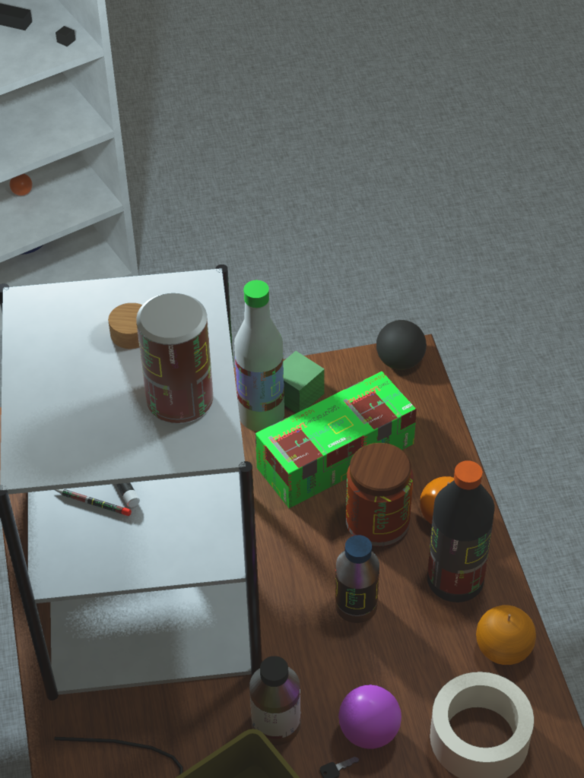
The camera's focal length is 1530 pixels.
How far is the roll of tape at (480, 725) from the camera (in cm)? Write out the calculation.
Physical size ≈ 10.9 cm
Opposite edges: (431, 725), (533, 725)
Apparent size = 533 − 431 = 102 px
Depth = focal length × physical size ÷ apparent size = 1530 × 10.9 ÷ 102 = 163.5 cm
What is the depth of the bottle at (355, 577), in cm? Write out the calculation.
Physical size ≈ 4.8 cm
Opposite edges: (335, 577), (378, 579)
Apparent size = √((378 − 335)² + (579 − 577)²) = 43 px
Depth = focal length × physical size ÷ apparent size = 1530 × 4.8 ÷ 43 = 170.8 cm
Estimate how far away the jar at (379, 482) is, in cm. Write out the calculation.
Physical size ≈ 12.9 cm
Opposite edges: (378, 546), (380, 443)
Apparent size = √((380 − 378)² + (546 − 443)²) = 103 px
Depth = focal length × physical size ÷ apparent size = 1530 × 12.9 ÷ 103 = 191.6 cm
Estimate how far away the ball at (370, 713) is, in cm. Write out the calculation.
Physical size ≈ 6.7 cm
Opposite edges: (370, 685), (370, 748)
Apparent size = 748 − 685 = 63 px
Depth = focal length × physical size ÷ apparent size = 1530 × 6.7 ÷ 63 = 162.7 cm
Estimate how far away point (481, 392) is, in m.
2.83
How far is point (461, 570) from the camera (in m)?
1.76
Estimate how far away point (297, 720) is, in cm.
167.6
